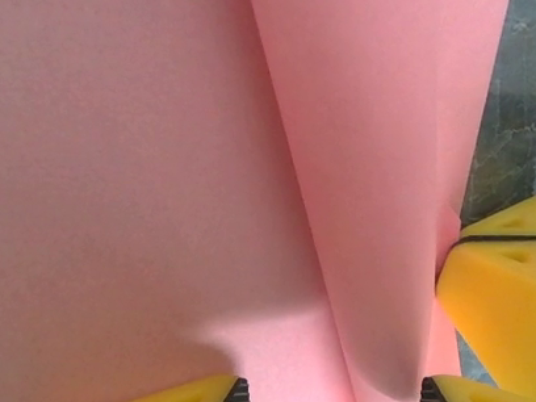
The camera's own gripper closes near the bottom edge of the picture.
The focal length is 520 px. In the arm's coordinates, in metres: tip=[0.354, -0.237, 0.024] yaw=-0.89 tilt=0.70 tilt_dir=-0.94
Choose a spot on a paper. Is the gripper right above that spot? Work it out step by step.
Paper: at (142, 221)
Going straight down, the gripper lands at: (296, 362)
Error right in the image ≈ -0.023 m
Error up in the image ≈ 0.040 m
Image right, in the arm's axes = (cos(yaw), sin(yaw)) = (cos(-0.89), sin(-0.89)) = (0.629, -0.777)
Image up, in the arm's axes = (-sin(yaw), cos(yaw)) = (0.777, 0.629)
Move = error right × image right + error up × image up = -0.023 × (0.629, -0.777) + 0.040 × (0.777, 0.629) = (0.017, 0.043) m
New position = tip + move = (0.354, -0.237) + (0.017, 0.043) = (0.371, -0.194) m
Distance to move = √(0.017² + 0.043²) = 0.046 m
Lined up (within 0.02 m)? 0.046 ≥ 0.02, so no
